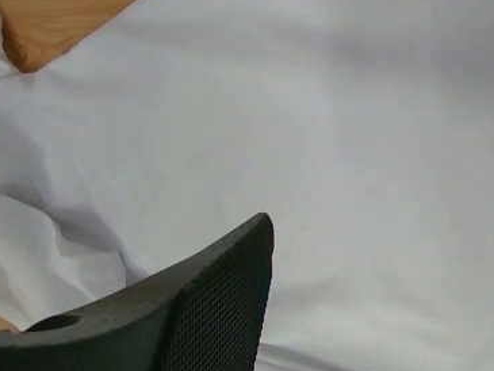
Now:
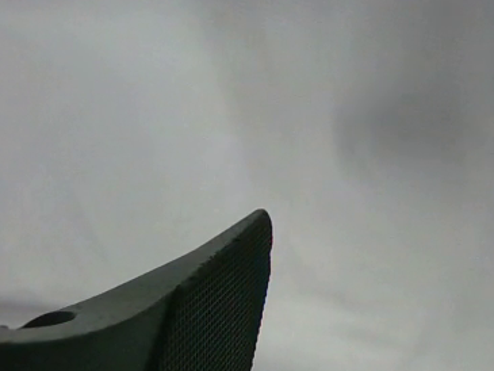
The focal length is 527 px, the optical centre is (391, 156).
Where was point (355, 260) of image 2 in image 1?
[438, 277]
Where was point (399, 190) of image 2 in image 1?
[482, 224]
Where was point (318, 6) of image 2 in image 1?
[433, 78]
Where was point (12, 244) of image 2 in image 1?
[158, 232]
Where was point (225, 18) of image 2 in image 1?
[359, 79]
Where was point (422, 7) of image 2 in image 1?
out of view
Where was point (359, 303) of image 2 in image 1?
[437, 313]
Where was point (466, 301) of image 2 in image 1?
out of view
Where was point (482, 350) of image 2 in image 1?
out of view
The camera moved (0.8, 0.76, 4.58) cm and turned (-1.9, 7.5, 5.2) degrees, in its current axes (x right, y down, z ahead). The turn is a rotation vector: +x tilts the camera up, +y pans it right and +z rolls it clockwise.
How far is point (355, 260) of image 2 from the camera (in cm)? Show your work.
Same point in image 1: (438, 277)
Lens distortion: small
Without the rotation = (438, 277) rotated by (1.9, -7.5, -5.2) degrees = (379, 257)
Shift in x = 379 − 355 = 24 px
Pixels from centre = 379 − 391 = -12 px
Depth = (focal length × move right − pixels from centre × move ahead) / shift = (527 × 0.8 − (-12) × 4.58) / 24 = (421.6 − (-54.96)) / 24 = 476.56 / 24 = 19.9 cm
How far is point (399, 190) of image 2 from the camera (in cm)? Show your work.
Same point in image 1: (482, 224)
Lens distortion: small
Without the rotation = (482, 224) rotated by (1.9, -7.5, -5.2) degrees = (417, 200)
Shift in x = 417 − 399 = 18 px
Pixels from centre = 417 − 391 = 26 px
Depth = (focal length × move right − pixels from centre × move ahead) / shift = (527 × 0.8 − 26 × 4.58) / 18 = (421.6 − 119.08) / 18 = 302.52 / 18 = 16.8 cm
